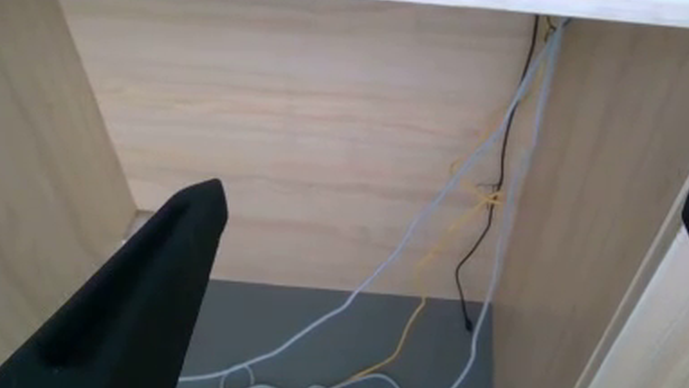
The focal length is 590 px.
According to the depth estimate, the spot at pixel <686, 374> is 0.44 meters from the camera.
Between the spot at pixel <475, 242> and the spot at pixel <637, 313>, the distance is 0.57 meters.
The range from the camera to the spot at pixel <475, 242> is 0.98 meters.
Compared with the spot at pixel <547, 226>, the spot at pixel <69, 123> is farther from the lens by 0.16 meters.
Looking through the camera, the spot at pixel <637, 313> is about 0.41 meters away.
